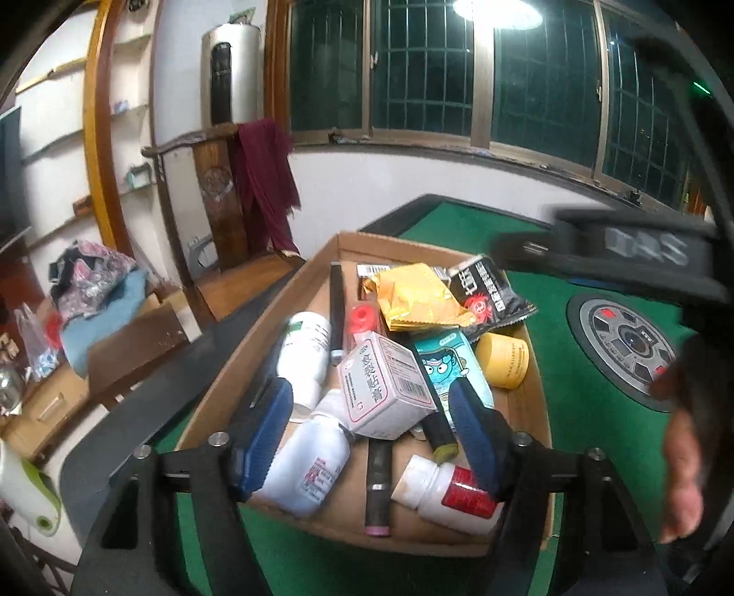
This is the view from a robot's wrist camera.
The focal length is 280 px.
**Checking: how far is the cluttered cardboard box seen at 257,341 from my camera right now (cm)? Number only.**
19

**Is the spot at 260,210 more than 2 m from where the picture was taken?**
no

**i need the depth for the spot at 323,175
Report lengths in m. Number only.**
1.50

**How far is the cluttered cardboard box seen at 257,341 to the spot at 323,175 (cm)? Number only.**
156

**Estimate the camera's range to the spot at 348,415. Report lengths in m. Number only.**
0.13

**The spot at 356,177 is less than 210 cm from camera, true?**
yes

